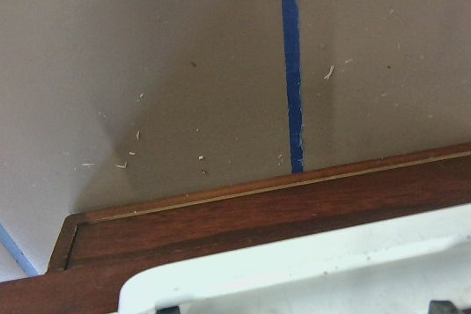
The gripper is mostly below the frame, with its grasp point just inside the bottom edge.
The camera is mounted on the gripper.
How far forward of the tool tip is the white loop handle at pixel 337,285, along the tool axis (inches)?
0.5 in.
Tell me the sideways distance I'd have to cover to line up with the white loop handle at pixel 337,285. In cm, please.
1.5 cm to the right.
